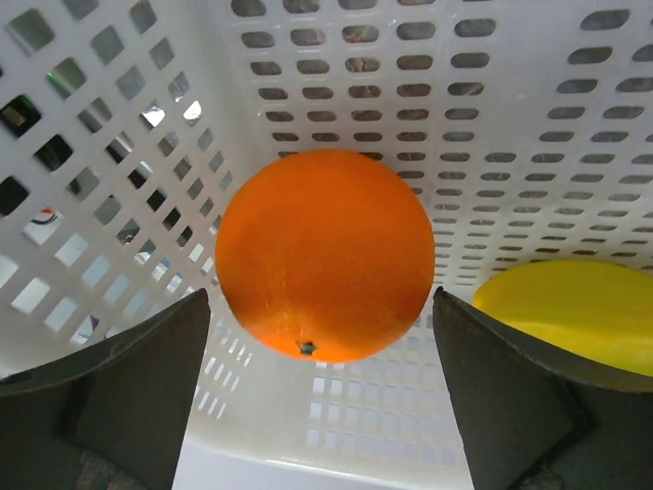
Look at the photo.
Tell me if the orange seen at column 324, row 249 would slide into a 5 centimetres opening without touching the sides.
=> No.
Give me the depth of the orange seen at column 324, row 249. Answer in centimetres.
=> ~12.7 centimetres.
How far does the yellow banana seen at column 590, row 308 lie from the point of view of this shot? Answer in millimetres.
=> ~166 millimetres.
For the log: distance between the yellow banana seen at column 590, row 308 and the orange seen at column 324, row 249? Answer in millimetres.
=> ~121 millimetres.
